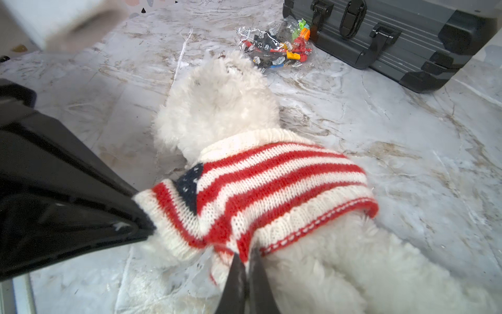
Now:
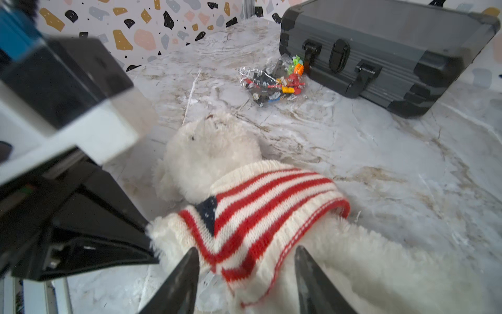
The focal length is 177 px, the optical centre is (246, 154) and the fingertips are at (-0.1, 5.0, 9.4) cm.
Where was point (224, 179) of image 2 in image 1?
[221, 143]
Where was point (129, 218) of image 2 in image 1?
[97, 173]
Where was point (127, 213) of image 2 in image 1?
[95, 166]
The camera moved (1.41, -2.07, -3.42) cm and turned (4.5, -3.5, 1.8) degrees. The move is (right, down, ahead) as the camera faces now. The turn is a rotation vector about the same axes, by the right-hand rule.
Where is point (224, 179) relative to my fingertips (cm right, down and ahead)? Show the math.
Same point in image 1: (221, 143)
Lens distortion: small, but non-square pixels can throw off triangulation
Estimated depth: about 16.7 cm
Right of the camera: about -2.1 cm
Down from the camera: about 2.2 cm
Offset = (right, down, depth) - fingertips = (-2.1, 2.2, 16.7) - (-0.1, 5.0, 9.4) = (-2.0, -2.8, 7.3) cm
Would closing now pinch that exact spot? no
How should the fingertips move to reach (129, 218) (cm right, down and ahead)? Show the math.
Same point in image 1: (97, 173)
Lens distortion: small, but non-square pixels can throw off triangulation
Estimated depth: about 13.1 cm
Right of the camera: about -8.7 cm
Down from the camera: about 4.5 cm
Offset = (right, down, depth) - fingertips = (-8.7, 4.5, 13.1) - (-0.1, 5.0, 9.4) = (-8.6, -0.5, 3.7) cm
Would closing now pinch that exact spot? no
